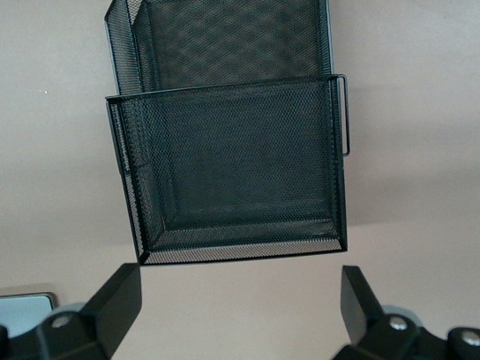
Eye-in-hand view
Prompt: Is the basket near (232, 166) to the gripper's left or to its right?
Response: left

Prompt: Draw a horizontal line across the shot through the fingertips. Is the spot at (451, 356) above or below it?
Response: below

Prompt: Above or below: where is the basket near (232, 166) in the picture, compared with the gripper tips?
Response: above

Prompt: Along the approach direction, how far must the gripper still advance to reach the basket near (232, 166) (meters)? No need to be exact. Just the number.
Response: 0.36

